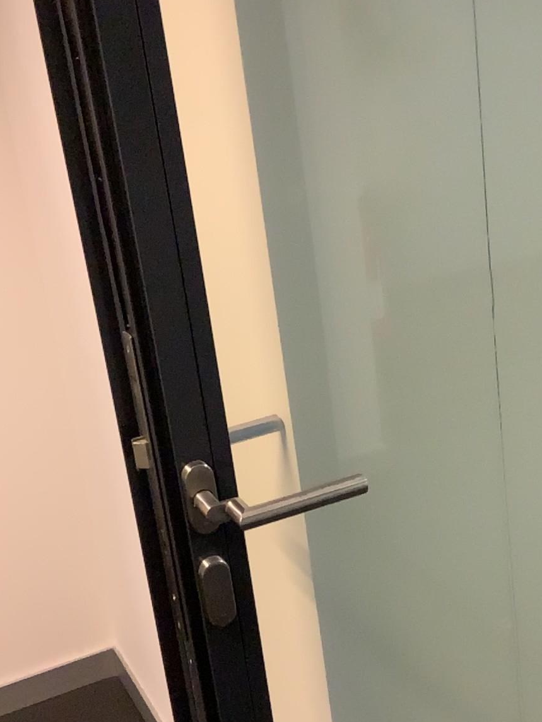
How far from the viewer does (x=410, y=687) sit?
1.25m

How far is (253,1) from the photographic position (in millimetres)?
1003

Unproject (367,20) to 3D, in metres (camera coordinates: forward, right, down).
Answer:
(1.06, 0.10, -0.36)

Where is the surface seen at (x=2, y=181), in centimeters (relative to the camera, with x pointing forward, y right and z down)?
(227, -59, -40)

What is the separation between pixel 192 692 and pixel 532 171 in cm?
70

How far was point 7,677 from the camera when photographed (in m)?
2.56

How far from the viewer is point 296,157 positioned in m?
1.06

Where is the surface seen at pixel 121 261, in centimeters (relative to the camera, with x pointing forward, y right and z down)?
(90, -13, -9)

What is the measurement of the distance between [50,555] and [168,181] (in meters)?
1.82

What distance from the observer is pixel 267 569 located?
1.17 meters

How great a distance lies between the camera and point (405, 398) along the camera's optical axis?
117cm

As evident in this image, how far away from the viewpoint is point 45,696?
256 centimetres

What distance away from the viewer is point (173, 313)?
0.92 metres

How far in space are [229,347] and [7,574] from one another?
5.05 feet

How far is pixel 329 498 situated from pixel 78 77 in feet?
1.39

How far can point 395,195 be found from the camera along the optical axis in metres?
1.12

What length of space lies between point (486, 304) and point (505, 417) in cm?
15
